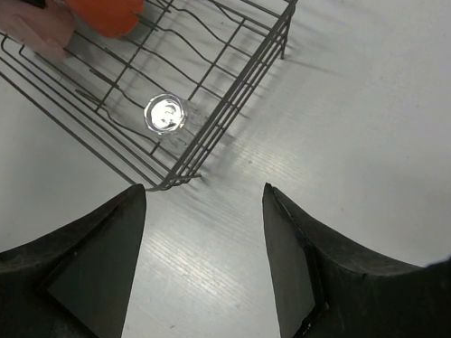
[request] Along the line the hand is pointing, how far ahead of the fingertips does the pink cup lie?
a. 13 inches
b. 6 inches
c. 3 inches
d. 1 inch
[reply] a
[request] sideways move needed to align with the pink cup?
a. 9 inches left
b. 9 inches right
[reply] a
